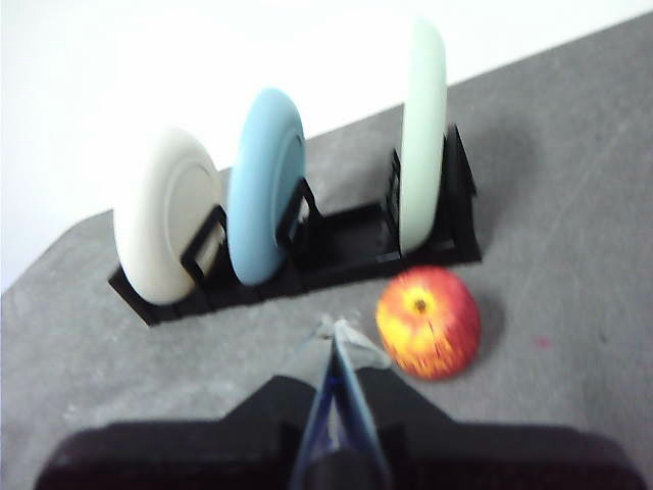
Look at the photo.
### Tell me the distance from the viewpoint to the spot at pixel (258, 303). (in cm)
Roughly 50.3 centimetres

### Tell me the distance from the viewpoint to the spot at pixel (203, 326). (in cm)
Roughly 51.7 centimetres

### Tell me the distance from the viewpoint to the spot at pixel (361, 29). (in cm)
Roughly 72.4 centimetres

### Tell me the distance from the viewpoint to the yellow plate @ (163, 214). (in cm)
Roughly 46.7 centimetres

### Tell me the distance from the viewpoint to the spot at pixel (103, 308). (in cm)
Roughly 65.7 centimetres

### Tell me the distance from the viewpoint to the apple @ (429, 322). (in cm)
Roughly 30.2 centimetres

